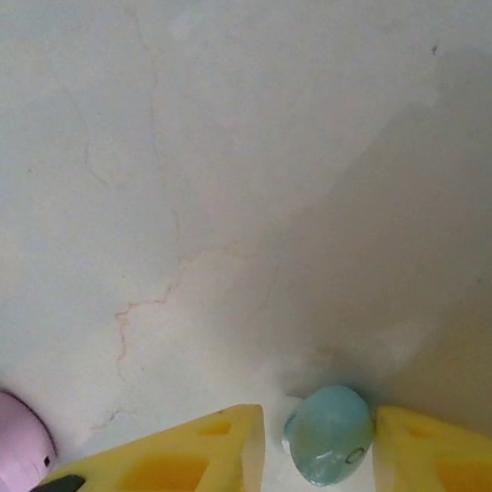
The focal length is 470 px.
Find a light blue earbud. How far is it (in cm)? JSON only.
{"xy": [329, 429], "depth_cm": 8.6}
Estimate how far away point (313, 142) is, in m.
0.067
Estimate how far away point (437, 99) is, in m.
0.056
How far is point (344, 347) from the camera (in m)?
0.088
